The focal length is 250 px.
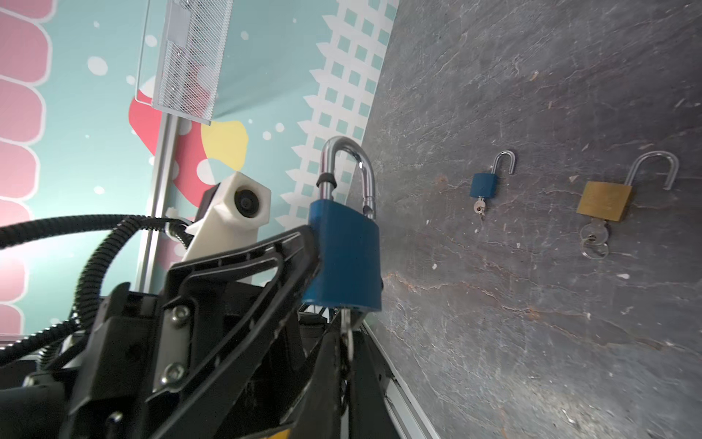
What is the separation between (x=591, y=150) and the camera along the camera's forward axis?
0.645 feet

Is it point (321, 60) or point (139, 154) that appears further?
point (321, 60)

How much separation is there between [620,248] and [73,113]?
82.0 cm

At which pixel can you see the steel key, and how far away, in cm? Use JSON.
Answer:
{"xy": [345, 323], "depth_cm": 9.4}

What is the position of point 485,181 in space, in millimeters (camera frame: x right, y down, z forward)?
(153, -29, 268)

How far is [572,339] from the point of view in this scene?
186mm

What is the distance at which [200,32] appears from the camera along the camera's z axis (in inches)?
15.93

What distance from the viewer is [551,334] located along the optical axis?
0.198 metres

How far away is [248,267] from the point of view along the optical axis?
3.75 inches

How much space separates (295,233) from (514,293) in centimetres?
23.4

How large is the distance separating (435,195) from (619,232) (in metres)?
0.188

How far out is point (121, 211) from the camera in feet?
1.780

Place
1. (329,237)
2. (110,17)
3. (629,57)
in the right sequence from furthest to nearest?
(110,17) > (629,57) > (329,237)

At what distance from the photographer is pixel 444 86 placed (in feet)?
1.222

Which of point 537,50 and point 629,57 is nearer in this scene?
point 629,57

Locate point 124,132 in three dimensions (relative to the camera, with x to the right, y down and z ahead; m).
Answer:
(-0.464, -0.152, 0.515)

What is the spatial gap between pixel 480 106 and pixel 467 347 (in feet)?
0.859

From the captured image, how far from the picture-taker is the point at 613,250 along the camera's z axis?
175 millimetres
